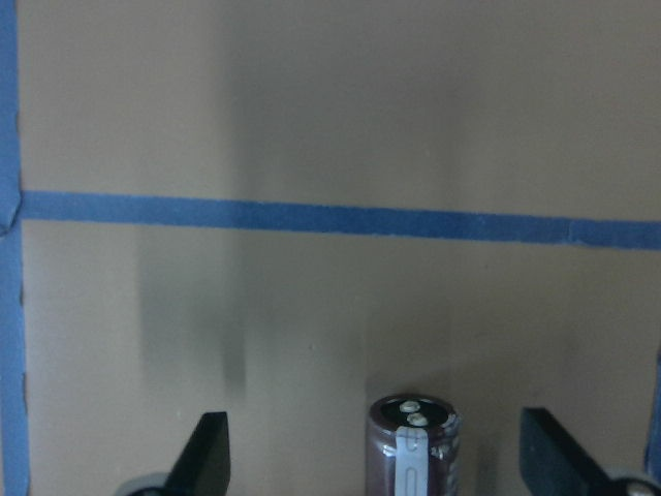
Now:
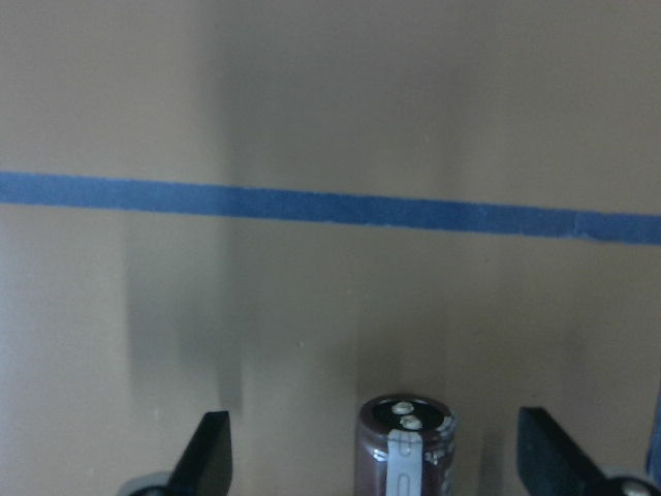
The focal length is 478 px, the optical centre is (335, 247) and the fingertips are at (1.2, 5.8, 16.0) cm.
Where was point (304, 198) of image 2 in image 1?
[314, 211]
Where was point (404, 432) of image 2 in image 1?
[411, 429]
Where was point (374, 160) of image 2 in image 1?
[378, 174]
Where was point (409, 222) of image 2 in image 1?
[412, 232]
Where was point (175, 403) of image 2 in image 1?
[195, 404]
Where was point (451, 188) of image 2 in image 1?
[452, 199]
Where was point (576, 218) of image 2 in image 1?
[571, 226]
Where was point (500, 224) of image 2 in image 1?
[498, 233]
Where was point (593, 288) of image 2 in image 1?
[588, 292]
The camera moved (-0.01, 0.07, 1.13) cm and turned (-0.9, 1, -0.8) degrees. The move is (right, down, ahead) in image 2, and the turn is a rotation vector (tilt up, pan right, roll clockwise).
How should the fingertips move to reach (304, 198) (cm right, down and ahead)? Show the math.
Same point in image 1: (314, 211)
Lens distortion: small
With the camera's turn undone = (314, 211) rotated by (0.9, -1, 0.8) degrees = (306, 203)
Parallax in y = 203 - 198 = 5 px, too small to triangulate
Depth ~ 15.8 cm
Right of the camera = (x - centre x) * depth / focal length = (304 - 335) * 15.8 / 478 = -1.0 cm
Down from the camera = (y - centre y) * depth / focal length = (198 - 247) * 15.8 / 478 = -1.6 cm
From the fingertips = (right, down, depth) - fingertips = (-1.0, -1.6, 15.8) - (1.2, 5.8, 16.0) = (-2.2, -7.4, -0.2) cm
Between the fingers? no
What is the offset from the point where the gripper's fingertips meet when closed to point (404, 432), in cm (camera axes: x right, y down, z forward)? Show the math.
Same point in image 1: (411, 429)
Lens distortion: small
With the camera's turn undone = (411, 429) rotated by (0.9, -1, 0.8) degrees = (400, 421)
Parallax in y = 421 - 432 = -11 px
Pixels from centre = 421 - 247 = 174 px
Depth = (focal length * move down - pixels from centre * move ahead) / parallax = (478 * 0.07 - 174 * 1.13) / (-11) = (33.46 - 196.62) / (-11) = -163.16 / (-11) = 14.8 cm
Right of the camera = (x - centre x) * depth / focal length = (404 - 335) * 14.8 / 478 = 2.1 cm
Down from the camera = (y - centre y) * depth / focal length = (432 - 247) * 14.8 / 478 = 5.7 cm
From the fingertips = (right, down, depth) - fingertips = (2.1, 5.7, 14.8) - (1.2, 5.8, 16.0) = (0.9, -0.1, -1.2) cm
Between the fingers? yes
